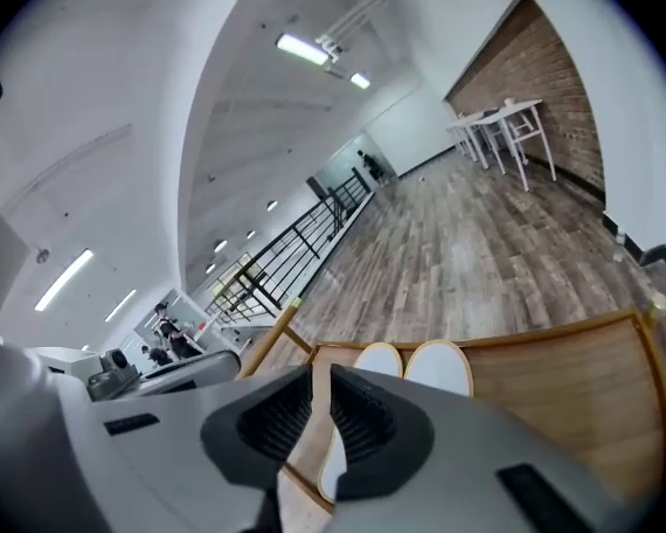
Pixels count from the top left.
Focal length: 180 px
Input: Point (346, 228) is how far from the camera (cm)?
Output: 443.9cm
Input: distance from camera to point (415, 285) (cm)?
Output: 138.5cm
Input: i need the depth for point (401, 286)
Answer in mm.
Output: 1493mm
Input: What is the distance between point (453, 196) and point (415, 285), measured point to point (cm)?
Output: 162.2cm
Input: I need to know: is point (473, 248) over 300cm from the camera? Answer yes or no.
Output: No
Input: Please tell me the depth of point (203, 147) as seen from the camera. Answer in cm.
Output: 246.0cm
